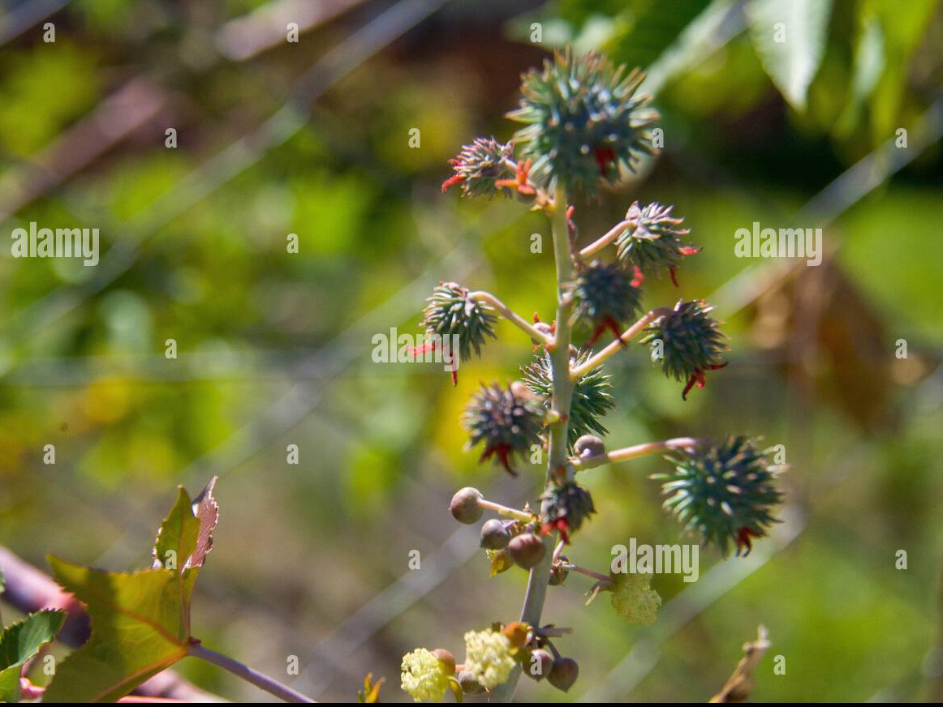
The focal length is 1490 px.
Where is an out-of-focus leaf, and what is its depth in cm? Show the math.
Position in the image: (136, 609)
Opposite edges: (73, 701), (216, 480)
Apparent size = √((216 - 73)² + (701 - 480)²) = 263 px
True size ≈ 5.1 cm
Depth = focal length · true size / apparent size = 1490 · 5.1 / 263 = 28.9 cm
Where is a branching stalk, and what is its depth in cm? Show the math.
Position in the image: (553, 431)
Opposite edges: (507, 701), (562, 191)
Apparent size = √((562 - 507)² + (701 - 191)²) = 513 px
True size ≈ 9.2 cm
Depth = focal length · true size / apparent size = 1490 · 9.2 / 513 = 26.7 cm
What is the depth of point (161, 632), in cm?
29.4
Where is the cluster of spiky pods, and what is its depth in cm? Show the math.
Position in the image: (570, 372)
Opposite edges: (566, 688), (597, 56)
Apparent size = √((597 - 566)² + (688 - 56)²) = 633 px
True size ≈ 11.3 cm
Depth = focal length · true size / apparent size = 1490 · 11.3 / 633 = 26.6 cm
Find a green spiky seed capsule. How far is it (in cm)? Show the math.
Position in the image: (583, 122)
Opposite edges: (557, 182), (609, 60)
Apparent size = √((609 - 557)² + (182 - 60)²) = 133 px
True size ≈ 2.3 cm
Depth = focal length · true size / apparent size = 1490 · 2.3 / 133 = 25.8 cm
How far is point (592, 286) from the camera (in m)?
0.253
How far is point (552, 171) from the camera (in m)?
0.259
